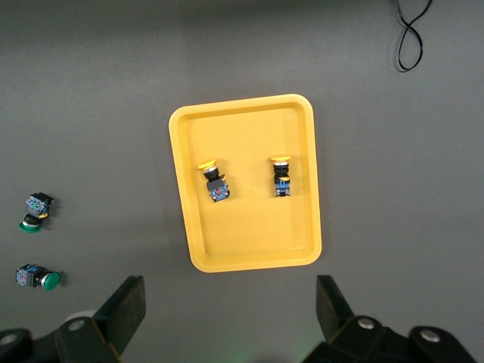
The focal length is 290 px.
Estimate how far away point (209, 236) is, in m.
0.62
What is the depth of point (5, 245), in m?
0.65
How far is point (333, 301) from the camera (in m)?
0.12
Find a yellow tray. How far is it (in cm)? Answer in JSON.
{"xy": [243, 129], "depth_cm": 56.5}
